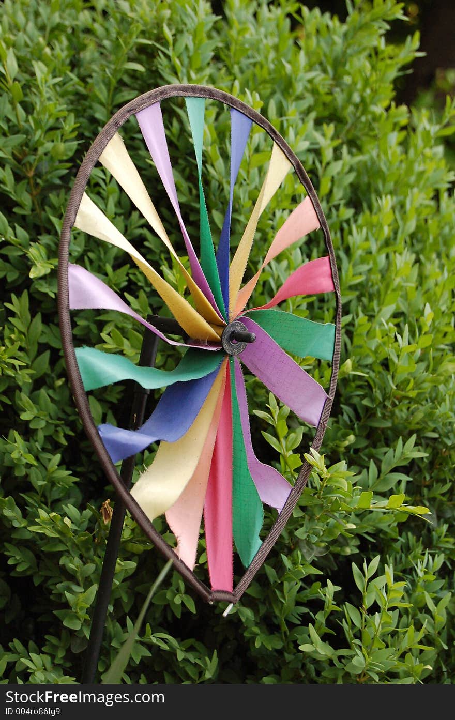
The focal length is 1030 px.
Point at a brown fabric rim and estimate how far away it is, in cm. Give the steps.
Position in the image: (72, 355)
Edge pixels: (162, 89), (209, 600)
Apparent span = sqrt((209 - 162)^2 + (600 - 89)^2) = 513 px
Physical span ≈ 29.9 cm
Depth = focal length * physical span / apparent span = 1030 * 29.9 / 513 = 60.0 cm
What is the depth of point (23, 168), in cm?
82.0
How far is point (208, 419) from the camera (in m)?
0.649
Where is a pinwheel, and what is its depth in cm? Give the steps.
Position in the image: (203, 326)
Edge pixels: (188, 85), (217, 600)
Apparent span = sqrt((217 - 188)^2 + (600 - 85)^2) = 516 px
Physical span ≈ 33.0 cm
Depth = focal length * physical span / apparent span = 1030 * 33.0 / 516 = 65.9 cm
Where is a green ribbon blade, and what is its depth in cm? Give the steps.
Position in the image: (205, 225)
Edge pixels: (194, 97), (224, 318)
Apparent span = sqrt((224 - 194)^2 + (318 - 97)^2) = 223 px
Physical span ≈ 14.2 cm
Depth = focal length * physical span / apparent span = 1030 * 14.2 / 223 = 65.6 cm
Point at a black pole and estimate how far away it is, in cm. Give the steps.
Position in the image: (116, 520)
Edge pixels: (87, 681), (150, 321)
Apparent span = sqrt((150 - 87)^2 + (681 - 321)^2) = 365 px
Physical span ≈ 23.5 cm
Depth = focal length * physical span / apparent span = 1030 * 23.5 / 365 = 66.3 cm
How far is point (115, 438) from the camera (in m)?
0.585
